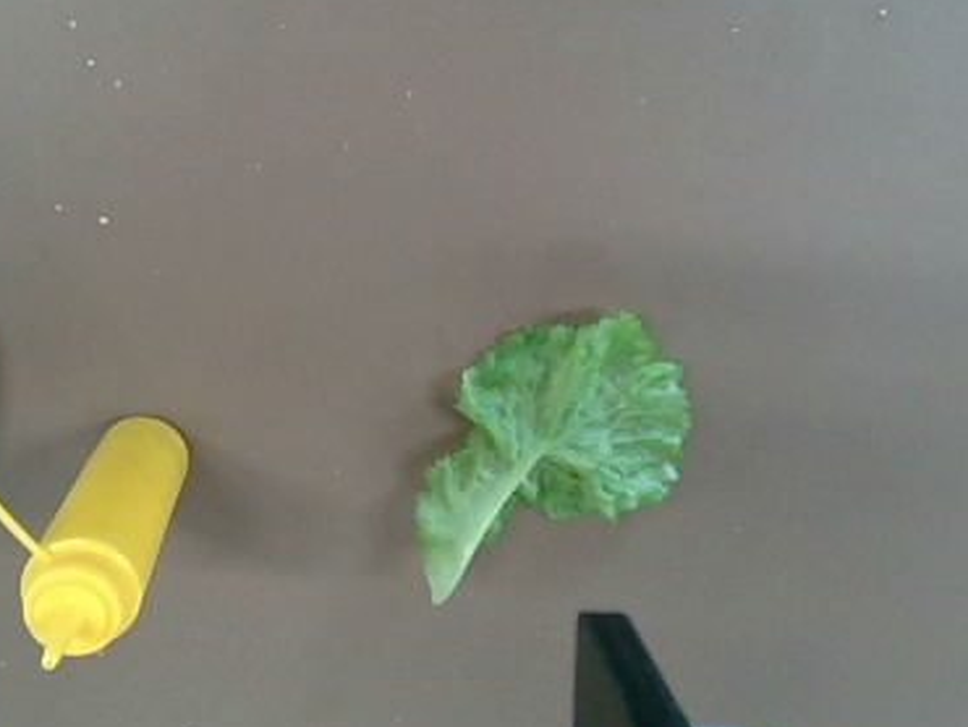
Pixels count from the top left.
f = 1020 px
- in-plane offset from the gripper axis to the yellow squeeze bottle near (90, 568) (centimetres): left by 8.8, then down by 8.0
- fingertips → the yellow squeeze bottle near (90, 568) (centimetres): 24.4
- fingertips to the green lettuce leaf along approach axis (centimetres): 34.2
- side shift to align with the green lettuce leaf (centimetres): right by 12.6
